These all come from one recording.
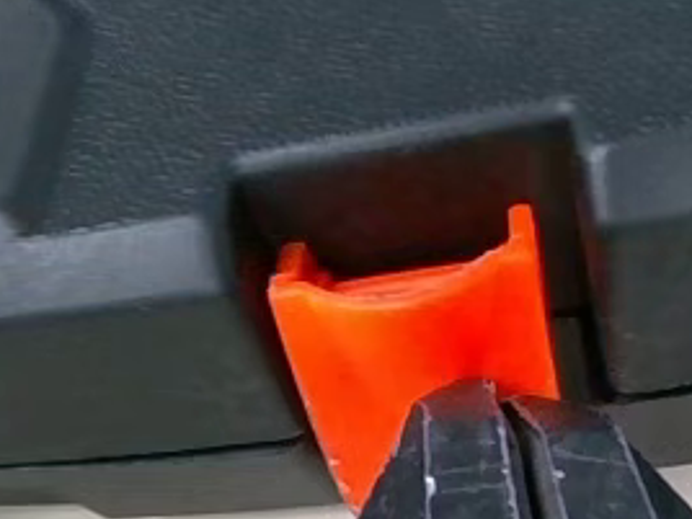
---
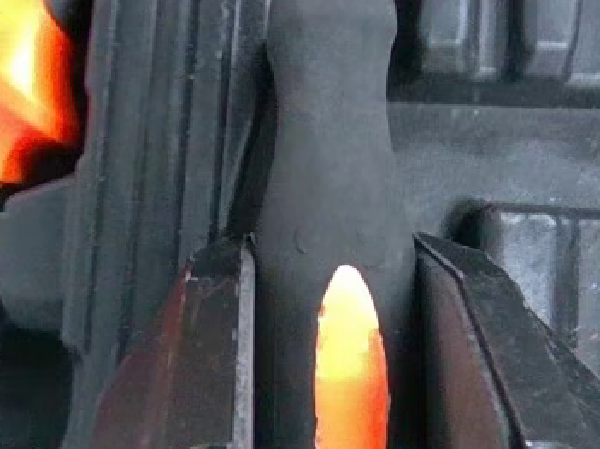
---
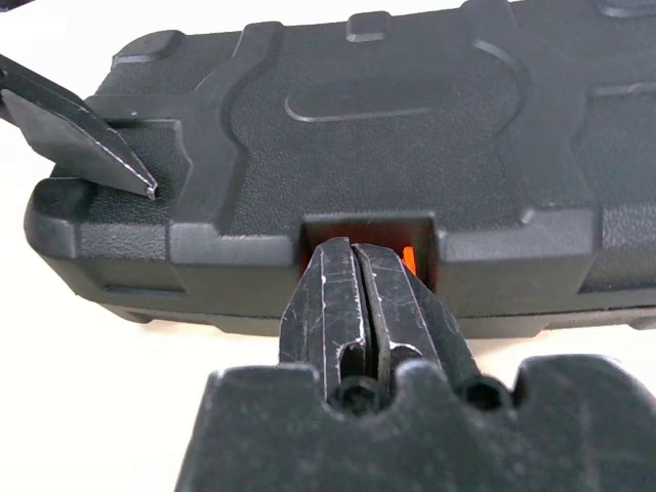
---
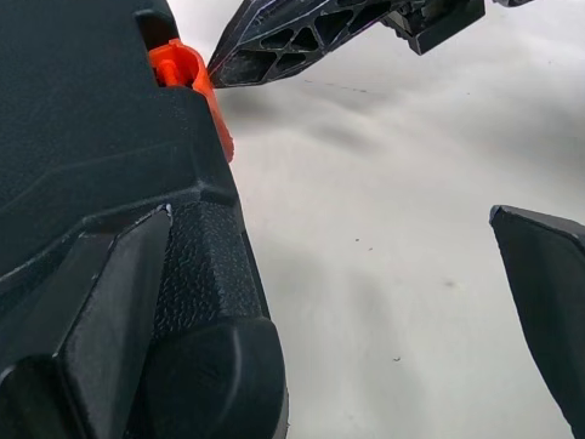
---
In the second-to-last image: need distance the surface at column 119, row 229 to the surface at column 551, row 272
Approx. 12.6 cm
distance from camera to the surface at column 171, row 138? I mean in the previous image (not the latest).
Approx. 14.5 cm
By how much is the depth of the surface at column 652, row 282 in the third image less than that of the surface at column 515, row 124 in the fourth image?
9.6 cm
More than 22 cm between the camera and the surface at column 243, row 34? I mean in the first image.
No
